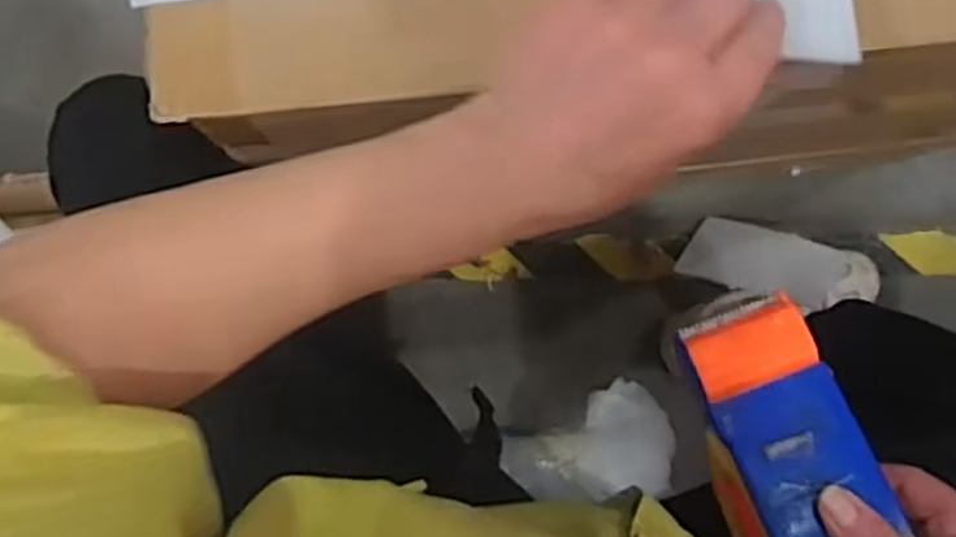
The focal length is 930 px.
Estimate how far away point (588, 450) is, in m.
0.61
